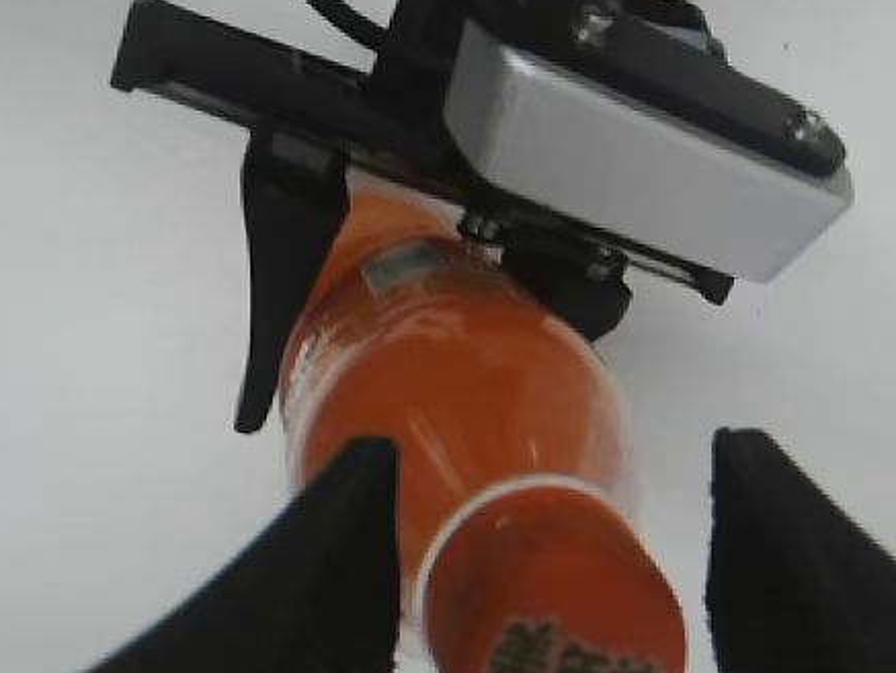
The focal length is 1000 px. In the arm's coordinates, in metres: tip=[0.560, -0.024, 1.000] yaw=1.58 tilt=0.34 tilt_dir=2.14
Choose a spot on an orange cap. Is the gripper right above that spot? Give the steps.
Orange cap: pixel (558, 655)
Where the gripper would land: (562, 511)
Error right in the image: about -0.007 m
Error up in the image: about -0.006 m
Image right, in the arm's axes = (cos(yaw), sin(yaw)) = (cos(1.58), sin(1.58)) = (-0.009, 1.000)
Image up, in the arm's axes = (-sin(yaw), cos(yaw)) = (-1.000, -0.009)
Move = error right * image right + error up * image up = -0.007 * (-0.009, 1.000) + (-0.006) * (-1.000, -0.009) = (0.006, -0.007) m
Goal = tip + move = (0.560, -0.024) + (0.006, -0.007) = (0.566, -0.031) m
Distance to move = sqrt(0.006^2 + (-0.007)^2) = 0.009 m
Lined up (within 0.02 m)? 0.009 < 0.02, so yes
